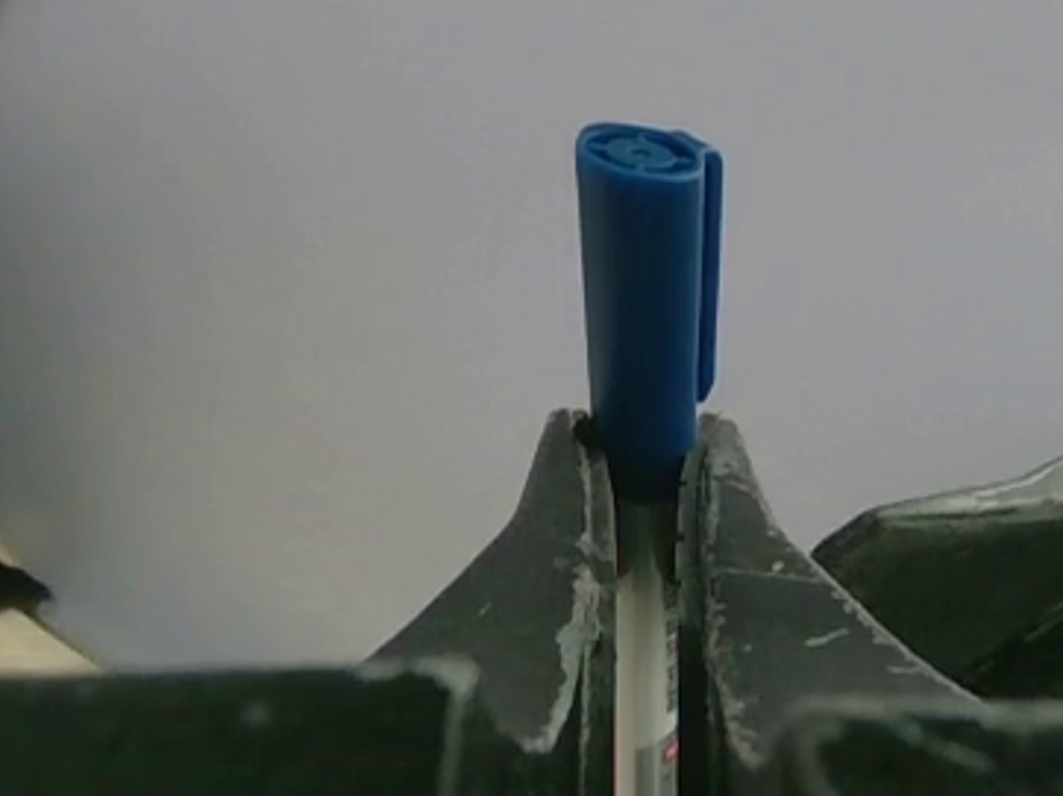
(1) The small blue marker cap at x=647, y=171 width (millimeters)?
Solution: ~13 mm
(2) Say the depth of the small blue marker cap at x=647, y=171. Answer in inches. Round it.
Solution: ~5 in
